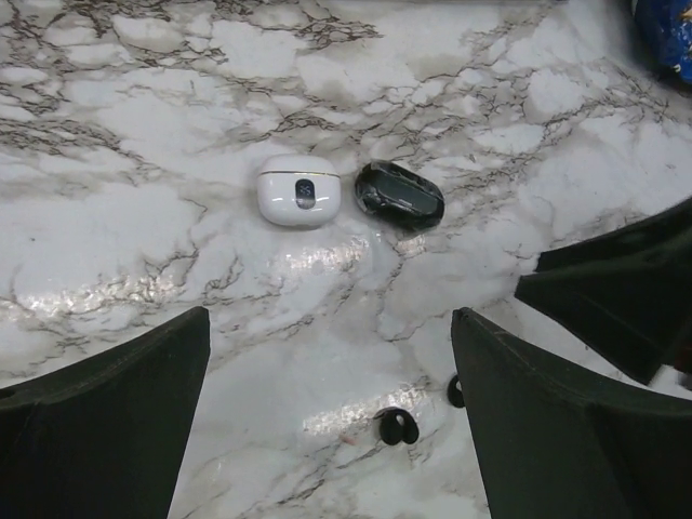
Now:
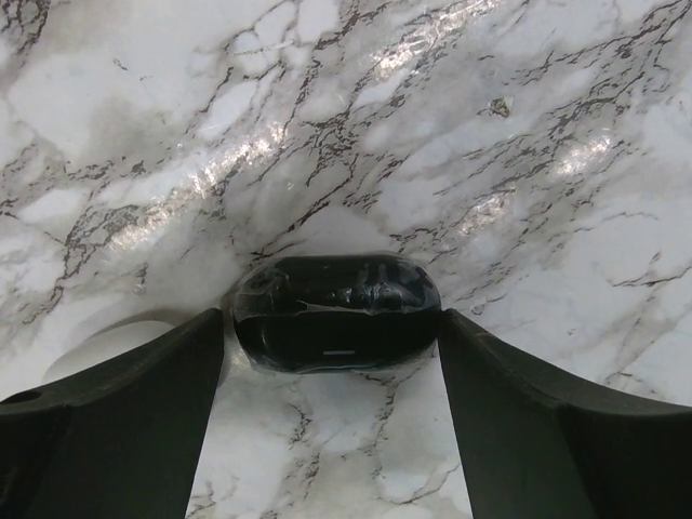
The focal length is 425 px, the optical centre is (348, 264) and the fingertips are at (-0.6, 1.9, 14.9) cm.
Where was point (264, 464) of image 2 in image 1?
[321, 279]
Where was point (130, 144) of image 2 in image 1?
[334, 98]
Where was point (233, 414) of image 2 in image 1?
[318, 239]
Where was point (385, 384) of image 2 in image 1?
[400, 256]
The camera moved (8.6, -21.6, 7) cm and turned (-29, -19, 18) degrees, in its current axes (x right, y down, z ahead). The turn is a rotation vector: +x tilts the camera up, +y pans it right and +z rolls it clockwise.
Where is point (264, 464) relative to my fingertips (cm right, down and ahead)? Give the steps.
Match in image 1: (321, 279)
Lens distortion: small
Corrected for the turn = (321, 279) rotated by (29, 19, -18) degrees = (440, 30)
Parallax in y = 30 - 464 = -434 px
Pixels from centre = 30 - 264 = -234 px
Depth = (focal length · move down - pixels from centre · move ahead) / parallax = (425 · (-21.6) - (-234) · 7) / (-434) = (-9180 - (-1638)) / (-434) = -7542 / (-434) = 17.4 cm
Right of the camera = (x - centre x) · depth / focal length = (264 - 348) · 17.4 / 425 = -3.4 cm
Down from the camera = (y - centre y) · depth / focal length = (464 - 264) · 17.4 / 425 = 8.2 cm
Offset = (right, down, depth) - fingertips = (-3.4, 8.2, 17.4) - (-0.6, 1.9, 14.9) = (-2.8, 6.3, 2.5) cm
Would closing now pinch that exact spot? no
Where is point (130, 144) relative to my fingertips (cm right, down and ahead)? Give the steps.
Match in image 1: (334, 98)
Lens distortion: small
Corrected for the turn = (334, 98) rotated by (29, 19, -18) degrees = (383, -263)
Parallax in y = -263 - 144 = -407 px
Pixels from centre = -263 - 264 = -527 px
Depth = (focal length · move down - pixels from centre · move ahead) / parallax = (425 · (-21.6) - (-527) · 7) / (-407) = (-9180 - (-3689)) / (-407) = -5491 / (-407) = 13.5 cm
Right of the camera = (x - centre x) · depth / focal length = (130 - 348) · 13.5 / 425 = -6.9 cm
Down from the camera = (y - centre y) · depth / focal length = (144 - 264) · 13.5 / 425 = -3.8 cm
Offset = (right, down, depth) - fingertips = (-6.9, -3.8, 13.5) - (-0.6, 1.9, 14.9) = (-6.3, -5.7, -1.4) cm
Would closing now pinch that exact spot? no
